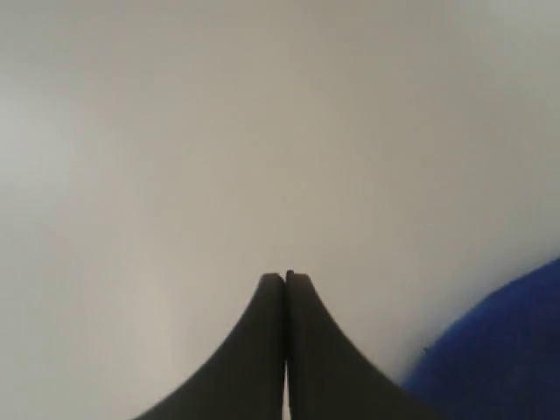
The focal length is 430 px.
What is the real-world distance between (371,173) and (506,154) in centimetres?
5.6

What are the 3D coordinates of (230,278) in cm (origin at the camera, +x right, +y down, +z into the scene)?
(-2.0, 3.6, 17.8)

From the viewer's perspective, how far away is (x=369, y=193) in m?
0.18

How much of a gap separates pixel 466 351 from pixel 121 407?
0.443ft

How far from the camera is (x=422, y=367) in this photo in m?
0.17

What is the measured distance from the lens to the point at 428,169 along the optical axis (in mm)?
182

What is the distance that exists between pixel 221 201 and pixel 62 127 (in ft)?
0.27

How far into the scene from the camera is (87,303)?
0.588 ft

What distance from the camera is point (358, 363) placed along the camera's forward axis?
0.244ft

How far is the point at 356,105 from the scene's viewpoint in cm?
19.0

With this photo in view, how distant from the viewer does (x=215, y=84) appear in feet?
0.65

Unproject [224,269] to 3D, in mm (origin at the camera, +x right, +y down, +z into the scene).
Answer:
(-22, 33, 179)

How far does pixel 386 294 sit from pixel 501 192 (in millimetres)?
63

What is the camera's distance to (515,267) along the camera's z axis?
0.562 feet

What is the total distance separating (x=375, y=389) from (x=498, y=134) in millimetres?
151

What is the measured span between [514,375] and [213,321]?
0.380 ft

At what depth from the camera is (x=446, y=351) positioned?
0.17 m

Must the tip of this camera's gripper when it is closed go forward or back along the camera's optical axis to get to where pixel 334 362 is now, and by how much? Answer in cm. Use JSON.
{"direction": "back", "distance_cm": 4.5}

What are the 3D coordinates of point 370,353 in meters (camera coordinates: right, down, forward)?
(0.036, 0.063, 0.168)

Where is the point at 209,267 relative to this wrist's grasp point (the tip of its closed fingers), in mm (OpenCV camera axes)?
(-30, 0, 60)

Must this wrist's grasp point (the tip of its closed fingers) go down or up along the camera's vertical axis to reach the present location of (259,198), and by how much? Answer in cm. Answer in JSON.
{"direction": "up", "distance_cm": 2.9}

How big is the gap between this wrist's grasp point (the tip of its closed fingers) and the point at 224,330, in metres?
0.06
